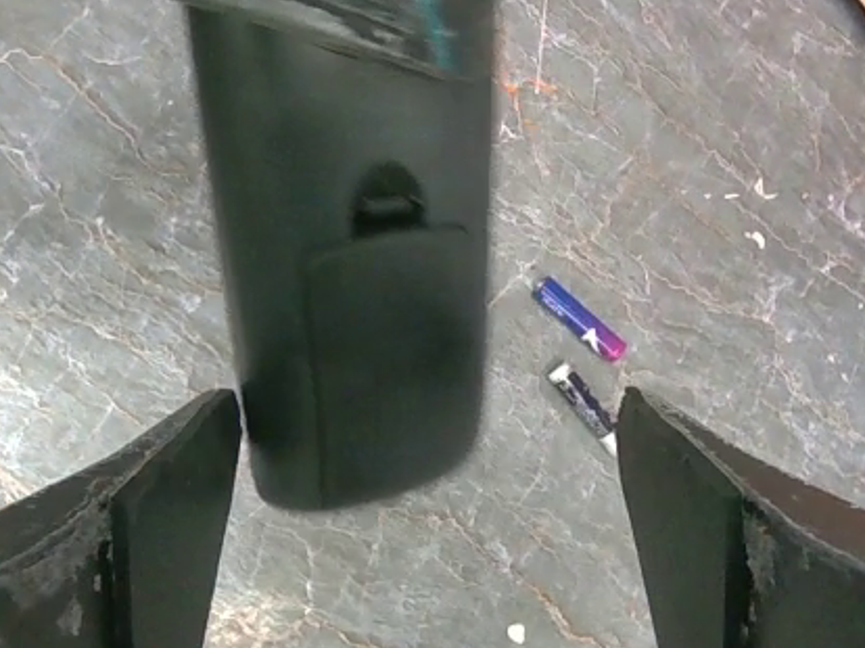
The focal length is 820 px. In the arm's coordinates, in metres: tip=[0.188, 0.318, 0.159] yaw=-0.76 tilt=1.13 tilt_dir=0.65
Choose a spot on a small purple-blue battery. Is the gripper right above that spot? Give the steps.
Small purple-blue battery: pixel (550, 293)
Going straight down, the gripper lands at: (424, 410)
Offset right in the picture ≈ 0.098 m
Offset up in the picture ≈ 0.061 m
Picture right, in the arm's axes = (cos(yaw), sin(yaw)) = (cos(-0.76), sin(-0.76)) = (0.725, -0.689)
Picture up, in the arm's axes = (-sin(yaw), cos(yaw)) = (0.689, 0.725)
Move = offset right × picture right + offset up × picture up = 0.098 × (0.725, -0.689) + 0.061 × (0.689, 0.725) = (0.113, -0.023) m
New position = tip + move = (0.188, 0.318) + (0.113, -0.023) = (0.301, 0.295) m
Distance to move = √(0.113² + (-0.023)²) = 0.115 m
Lined up (within 0.02 m)? 0.115 ≥ 0.02, so no
